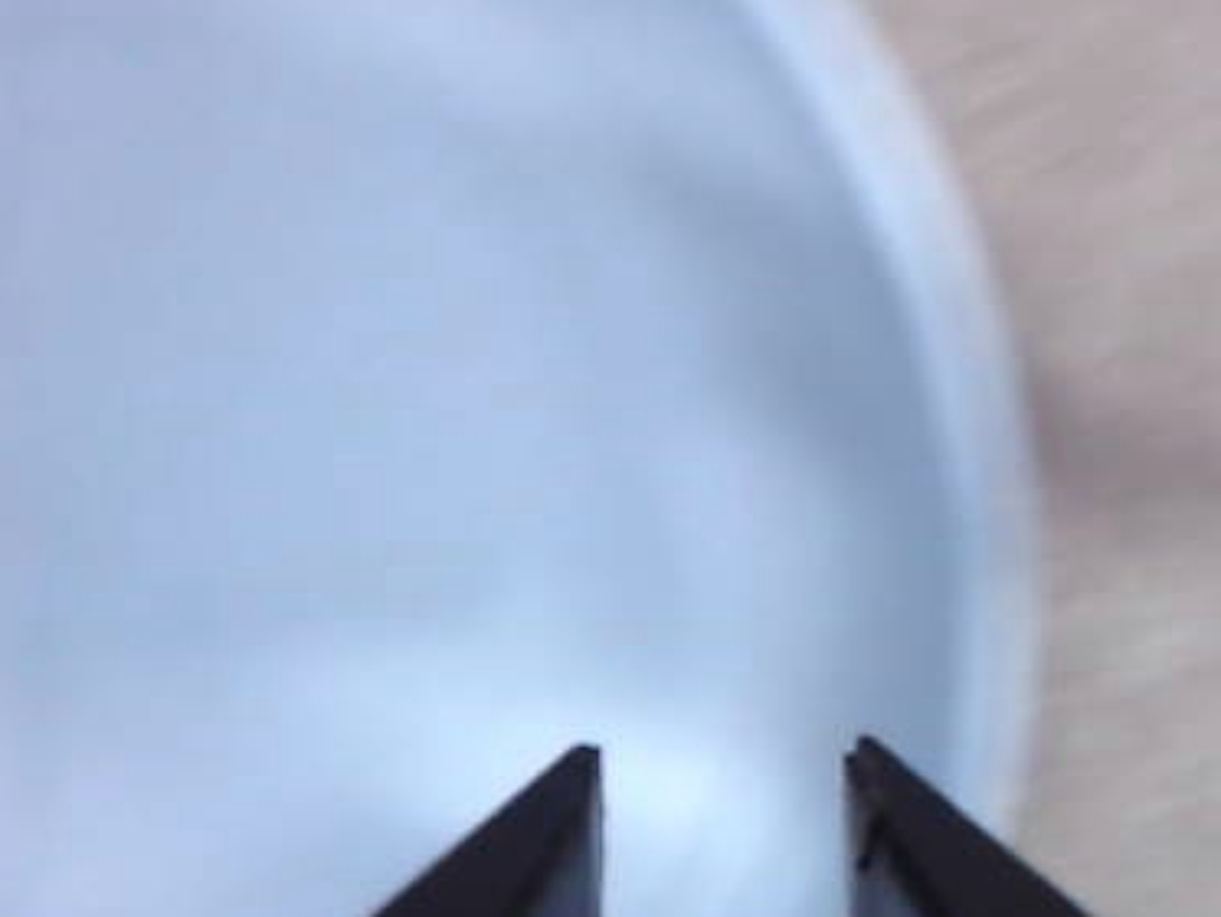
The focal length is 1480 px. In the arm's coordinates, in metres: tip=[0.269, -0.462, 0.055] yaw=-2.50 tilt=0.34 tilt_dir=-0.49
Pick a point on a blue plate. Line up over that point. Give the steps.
Blue plate: pixel (148, 355)
Where the gripper would land: (762, 726)
Offset right in the image ~ -0.069 m
Offset up in the image ~ 0.040 m
Image right, in the arm's axes = (cos(yaw), sin(yaw)) = (cos(-2.50), sin(-2.50)) = (-0.801, -0.598)
Image up, in the arm's axes = (-sin(yaw), cos(yaw)) = (0.598, -0.801)
Move = offset right * image right + offset up * image up = -0.069 * (-0.801, -0.598) + 0.040 * (0.598, -0.801) = (0.079, 0.009) m
Goal = tip + move = (0.269, -0.462) + (0.079, 0.009) = (0.348, -0.453) m
Length of the move = sqrt(0.079**2 + 0.009**2) = 0.080 m
Lined up already (within 0.02 m)? 0.080 >= 0.02, so no
